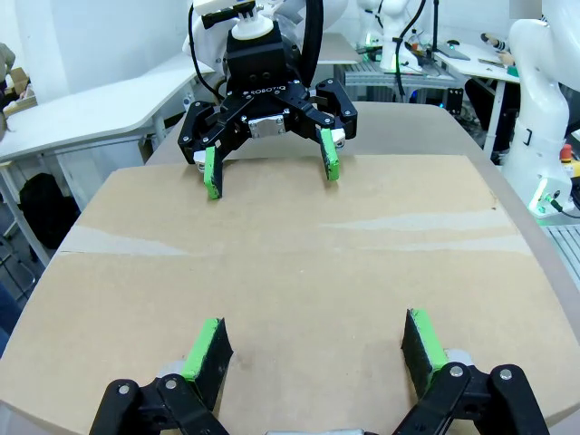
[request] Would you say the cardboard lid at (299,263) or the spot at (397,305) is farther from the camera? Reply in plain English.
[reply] Comparing the cardboard lid at (299,263) with the spot at (397,305), the object at greater depth is the cardboard lid at (299,263).
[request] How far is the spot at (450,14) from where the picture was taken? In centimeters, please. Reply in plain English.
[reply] From where the picture was taken, the spot at (450,14) is about 226.6 cm away.
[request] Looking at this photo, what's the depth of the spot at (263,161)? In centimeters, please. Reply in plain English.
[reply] From where the picture was taken, the spot at (263,161) is about 28.6 cm away.
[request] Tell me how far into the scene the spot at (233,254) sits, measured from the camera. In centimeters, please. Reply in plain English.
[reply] From where the picture was taken, the spot at (233,254) is about 20.2 cm away.
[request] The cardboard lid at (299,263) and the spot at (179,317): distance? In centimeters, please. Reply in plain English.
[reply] The distance separating the cardboard lid at (299,263) and the spot at (179,317) is roughly 7.5 cm.
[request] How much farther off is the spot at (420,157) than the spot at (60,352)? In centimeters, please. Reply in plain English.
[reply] From the camera, the spot at (420,157) is more distant than the spot at (60,352) by 14.0 cm.
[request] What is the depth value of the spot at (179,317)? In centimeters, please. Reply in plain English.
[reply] The estimated depth of the spot at (179,317) from the camera is 16.5 cm.
